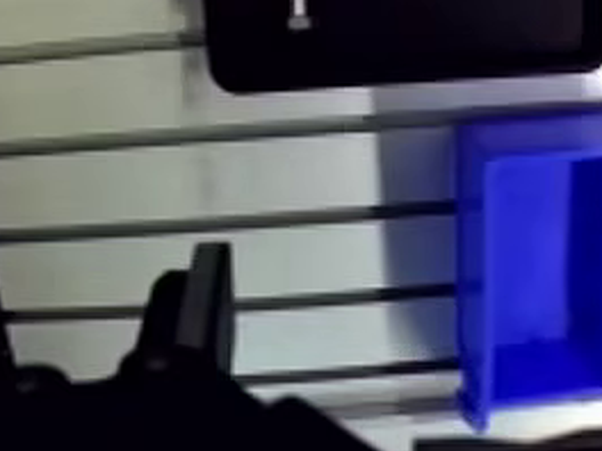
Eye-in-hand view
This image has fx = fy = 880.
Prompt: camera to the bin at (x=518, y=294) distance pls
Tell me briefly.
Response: Depth: 48.3 centimeters.

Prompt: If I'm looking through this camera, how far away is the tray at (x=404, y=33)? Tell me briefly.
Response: 41.9 centimeters.

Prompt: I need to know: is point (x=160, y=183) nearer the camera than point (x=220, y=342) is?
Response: no

